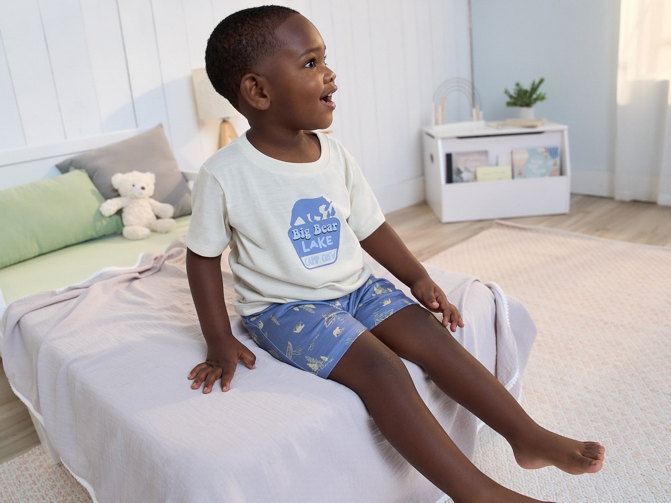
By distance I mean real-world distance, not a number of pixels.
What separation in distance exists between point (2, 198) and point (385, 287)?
4.21 feet

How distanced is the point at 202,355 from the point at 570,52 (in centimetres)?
276

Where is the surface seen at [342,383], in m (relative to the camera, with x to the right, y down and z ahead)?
(0.01, 0.22, 0.95)

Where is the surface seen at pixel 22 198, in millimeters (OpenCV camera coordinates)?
(-954, -161, 1757)

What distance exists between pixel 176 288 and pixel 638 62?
245cm

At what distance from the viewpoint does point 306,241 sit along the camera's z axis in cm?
103

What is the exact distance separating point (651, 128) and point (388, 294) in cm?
229

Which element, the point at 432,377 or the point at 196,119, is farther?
the point at 196,119

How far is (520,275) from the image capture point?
7.01 ft

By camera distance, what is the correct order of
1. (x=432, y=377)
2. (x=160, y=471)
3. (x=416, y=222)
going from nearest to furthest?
(x=160, y=471) < (x=432, y=377) < (x=416, y=222)

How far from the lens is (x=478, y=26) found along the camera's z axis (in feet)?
11.2

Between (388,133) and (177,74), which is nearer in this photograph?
(177,74)

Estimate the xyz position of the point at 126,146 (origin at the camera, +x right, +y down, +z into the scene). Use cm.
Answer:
(-74, -37, 203)

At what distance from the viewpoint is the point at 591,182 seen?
3106mm

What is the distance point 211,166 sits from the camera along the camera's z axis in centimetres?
102

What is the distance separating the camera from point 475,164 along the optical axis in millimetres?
2857

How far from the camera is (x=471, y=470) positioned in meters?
0.85

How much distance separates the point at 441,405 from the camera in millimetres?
1067

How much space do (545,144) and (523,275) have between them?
96 cm

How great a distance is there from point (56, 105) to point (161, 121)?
0.41 m

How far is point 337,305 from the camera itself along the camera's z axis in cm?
105

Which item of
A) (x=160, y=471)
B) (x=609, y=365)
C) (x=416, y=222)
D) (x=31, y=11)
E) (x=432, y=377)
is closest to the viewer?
(x=160, y=471)
